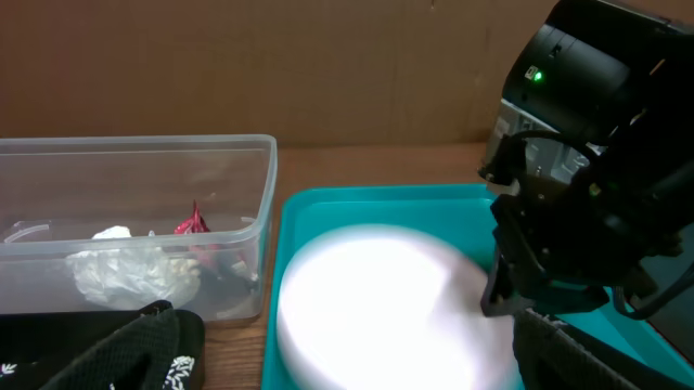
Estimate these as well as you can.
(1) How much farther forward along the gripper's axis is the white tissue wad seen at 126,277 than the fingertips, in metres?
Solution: approx. 0.123 m
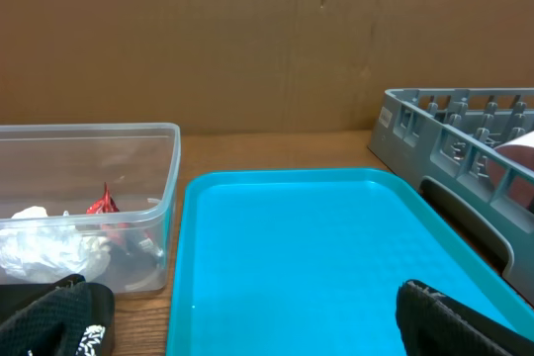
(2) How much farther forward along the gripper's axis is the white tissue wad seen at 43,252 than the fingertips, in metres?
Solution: approx. 0.123 m
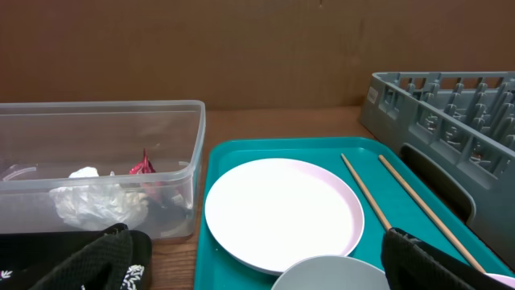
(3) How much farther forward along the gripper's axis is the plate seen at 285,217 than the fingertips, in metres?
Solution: approx. 0.175 m
